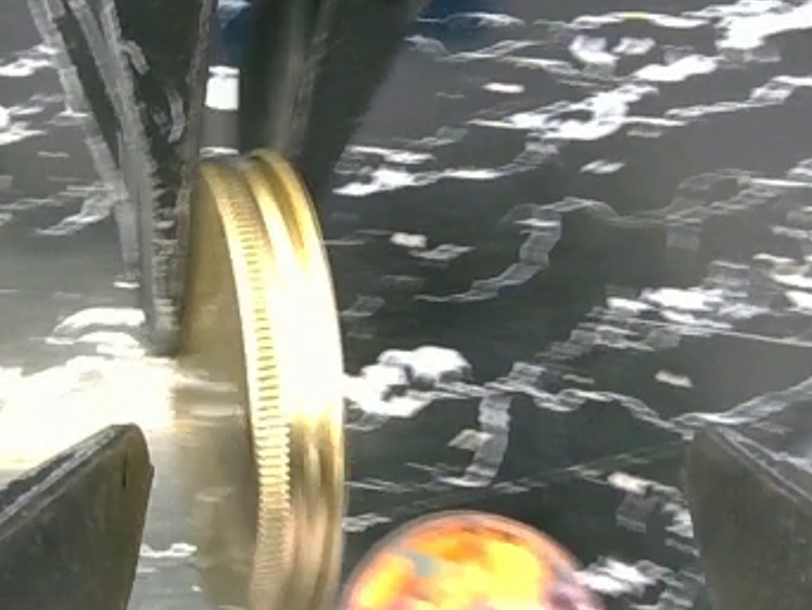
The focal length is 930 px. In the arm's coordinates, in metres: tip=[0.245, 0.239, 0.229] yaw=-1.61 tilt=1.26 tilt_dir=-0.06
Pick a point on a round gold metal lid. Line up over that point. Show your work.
Round gold metal lid: pixel (262, 397)
Spot straight below the gripper: (390, 582)
Error right in the image ~ -0.021 m
Error up in the image ~ 0.000 m
Image right, in the arm's axes = (cos(yaw), sin(yaw)) = (cos(-1.61), sin(-1.61)) = (-0.039, -0.999)
Image up, in the arm's axes = (-sin(yaw), cos(yaw)) = (0.999, -0.039)
Move = error right * image right + error up * image up = -0.021 * (-0.039, -0.999) + 0.000 * (0.999, -0.039) = (0.001, 0.021) m
New position = tip + move = (0.245, 0.239) + (0.001, 0.021) = (0.246, 0.260) m
Distance to move = sqrt(0.001**2 + 0.021**2) = 0.021 m
Lined up before the move (within 0.02 m)? 0.021 >= 0.02, so no
